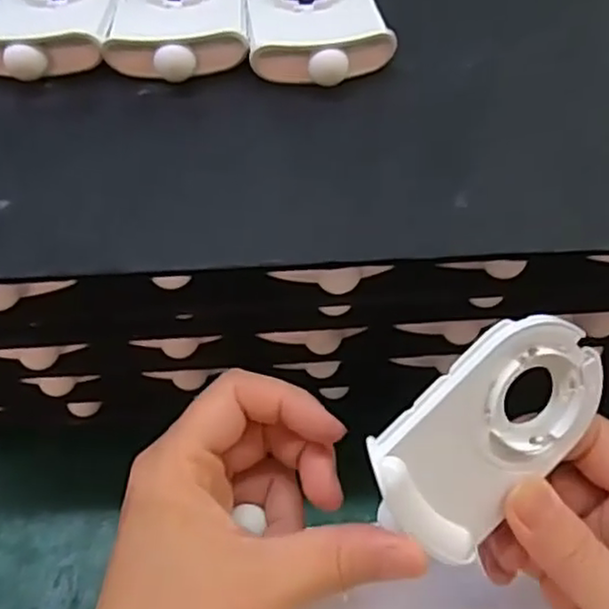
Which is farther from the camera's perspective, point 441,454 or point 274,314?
point 274,314

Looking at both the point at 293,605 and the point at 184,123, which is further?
the point at 184,123

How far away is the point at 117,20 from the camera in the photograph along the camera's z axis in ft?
0.938

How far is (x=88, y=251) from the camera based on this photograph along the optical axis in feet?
0.766

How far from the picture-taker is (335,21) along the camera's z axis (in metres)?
0.285

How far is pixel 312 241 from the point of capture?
23.0 centimetres

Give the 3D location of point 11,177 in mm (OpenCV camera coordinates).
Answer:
(-108, -47, 253)

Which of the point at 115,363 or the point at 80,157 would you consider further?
the point at 115,363

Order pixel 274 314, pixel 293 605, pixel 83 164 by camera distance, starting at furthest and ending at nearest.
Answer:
1. pixel 274 314
2. pixel 83 164
3. pixel 293 605

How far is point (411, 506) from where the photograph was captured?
213 millimetres

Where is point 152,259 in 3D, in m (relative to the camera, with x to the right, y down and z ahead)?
(-0.051, -0.015, 0.232)

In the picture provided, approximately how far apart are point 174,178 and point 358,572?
0.146 m

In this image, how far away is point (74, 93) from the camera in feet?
0.923

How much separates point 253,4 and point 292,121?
0.071m

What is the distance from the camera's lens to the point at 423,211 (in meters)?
0.237

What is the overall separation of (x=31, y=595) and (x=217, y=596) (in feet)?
0.431

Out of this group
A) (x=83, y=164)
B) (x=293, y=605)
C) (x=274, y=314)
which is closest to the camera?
(x=293, y=605)

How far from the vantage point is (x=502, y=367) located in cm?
21.4

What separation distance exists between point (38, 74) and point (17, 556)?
0.207 m

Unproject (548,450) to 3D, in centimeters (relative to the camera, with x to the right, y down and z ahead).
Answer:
(8.1, 4.9, 22.9)

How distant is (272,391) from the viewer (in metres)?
0.242

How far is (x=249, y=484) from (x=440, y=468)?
0.079 meters

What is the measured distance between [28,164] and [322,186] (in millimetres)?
112
